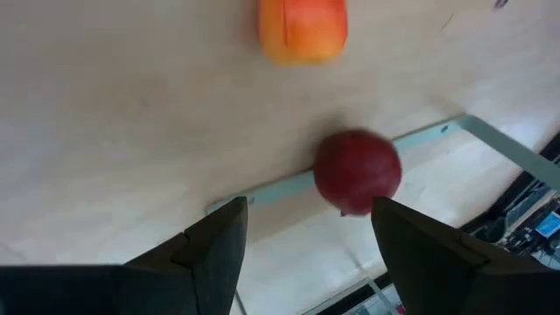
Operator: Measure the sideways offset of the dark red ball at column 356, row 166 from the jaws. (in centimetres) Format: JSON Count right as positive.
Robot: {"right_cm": 2.6}
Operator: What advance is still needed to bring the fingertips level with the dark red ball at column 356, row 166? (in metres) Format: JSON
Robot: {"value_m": 0.032}
